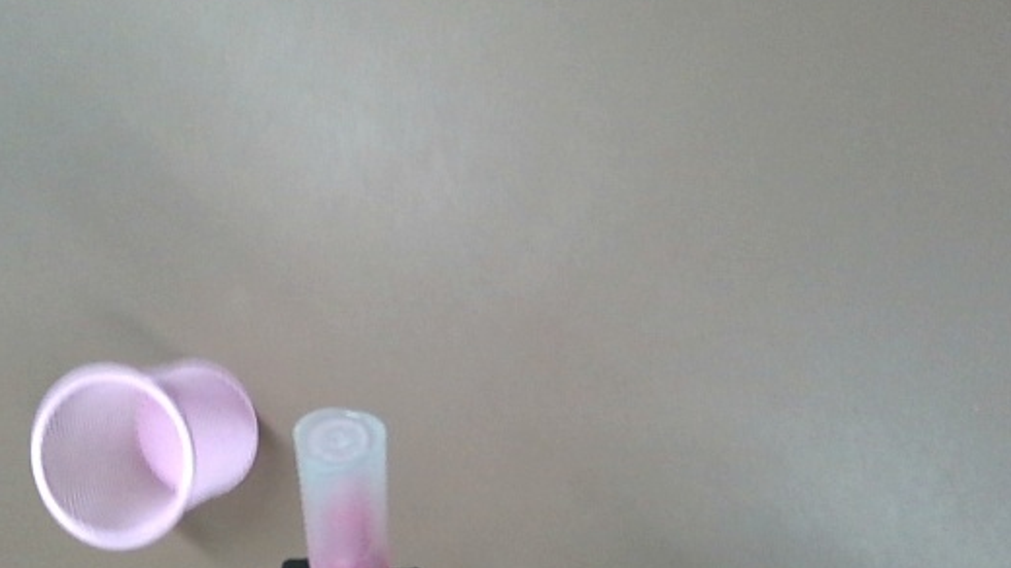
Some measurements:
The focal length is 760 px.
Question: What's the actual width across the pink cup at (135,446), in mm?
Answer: 87

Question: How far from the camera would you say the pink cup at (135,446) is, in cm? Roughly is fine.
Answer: 47

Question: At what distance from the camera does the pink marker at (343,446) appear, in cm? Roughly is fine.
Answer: 12

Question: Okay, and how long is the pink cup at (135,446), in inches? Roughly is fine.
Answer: 5

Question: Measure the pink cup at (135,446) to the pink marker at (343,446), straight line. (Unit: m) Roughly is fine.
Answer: 0.38

